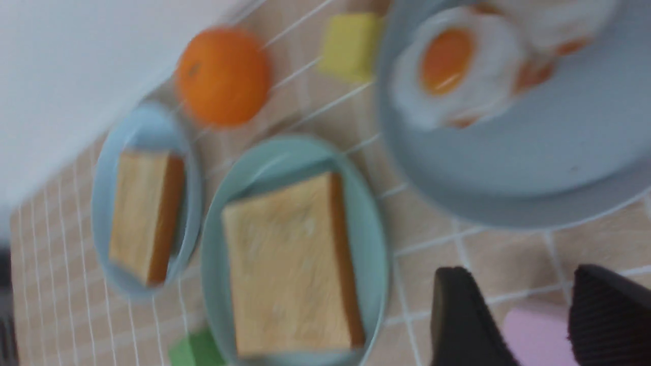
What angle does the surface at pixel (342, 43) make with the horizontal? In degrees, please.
Roughly 7°

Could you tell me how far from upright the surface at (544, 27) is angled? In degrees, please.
Roughly 74°

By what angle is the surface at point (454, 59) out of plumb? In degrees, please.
Roughly 87°

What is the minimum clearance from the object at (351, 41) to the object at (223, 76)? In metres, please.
Roughly 0.082 m

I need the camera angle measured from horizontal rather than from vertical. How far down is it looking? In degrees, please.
Roughly 50°

